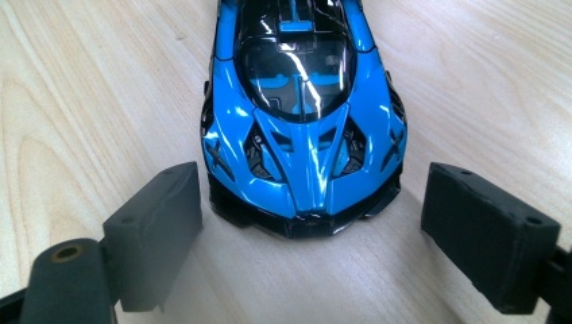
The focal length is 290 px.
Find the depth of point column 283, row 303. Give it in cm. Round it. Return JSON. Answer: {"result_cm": 9}
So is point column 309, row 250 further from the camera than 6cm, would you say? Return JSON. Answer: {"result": true}
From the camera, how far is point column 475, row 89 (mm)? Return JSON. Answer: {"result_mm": 132}
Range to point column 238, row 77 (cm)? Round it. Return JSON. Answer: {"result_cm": 10}
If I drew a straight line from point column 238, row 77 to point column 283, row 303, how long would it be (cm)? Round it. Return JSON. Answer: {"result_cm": 8}
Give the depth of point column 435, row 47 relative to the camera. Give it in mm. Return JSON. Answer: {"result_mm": 146}
